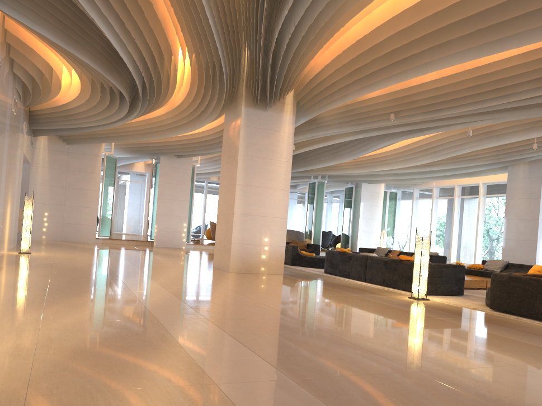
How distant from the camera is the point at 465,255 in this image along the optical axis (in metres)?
20.0

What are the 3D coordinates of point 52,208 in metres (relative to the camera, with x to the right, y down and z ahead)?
(-7.85, 0.20, 18.28)

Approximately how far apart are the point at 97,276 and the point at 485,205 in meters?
16.0

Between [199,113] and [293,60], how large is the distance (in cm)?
416

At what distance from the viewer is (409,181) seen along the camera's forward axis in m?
20.9

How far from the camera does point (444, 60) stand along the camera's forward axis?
285 inches

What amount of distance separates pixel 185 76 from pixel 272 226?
14.0 ft

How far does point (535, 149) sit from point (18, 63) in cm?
1191

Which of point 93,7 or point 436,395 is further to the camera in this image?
point 93,7

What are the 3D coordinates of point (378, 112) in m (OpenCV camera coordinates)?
(2.36, -1.97, 10.85)

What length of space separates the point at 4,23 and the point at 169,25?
269 centimetres

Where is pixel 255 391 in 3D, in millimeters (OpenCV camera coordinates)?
(-92, 1100, 2844)

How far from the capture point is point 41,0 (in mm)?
7004

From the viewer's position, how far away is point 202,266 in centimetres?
1153

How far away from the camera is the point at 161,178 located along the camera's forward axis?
767 inches

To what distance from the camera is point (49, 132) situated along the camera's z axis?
651 inches

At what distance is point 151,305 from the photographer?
5628 millimetres

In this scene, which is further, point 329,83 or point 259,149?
point 259,149

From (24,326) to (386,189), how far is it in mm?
22650

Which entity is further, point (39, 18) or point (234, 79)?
point (234, 79)

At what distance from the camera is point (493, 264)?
42.4 ft

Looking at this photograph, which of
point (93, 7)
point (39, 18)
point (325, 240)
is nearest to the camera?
point (93, 7)

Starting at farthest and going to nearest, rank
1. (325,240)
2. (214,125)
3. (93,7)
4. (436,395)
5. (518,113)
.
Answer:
1. (325,240)
2. (214,125)
3. (518,113)
4. (93,7)
5. (436,395)
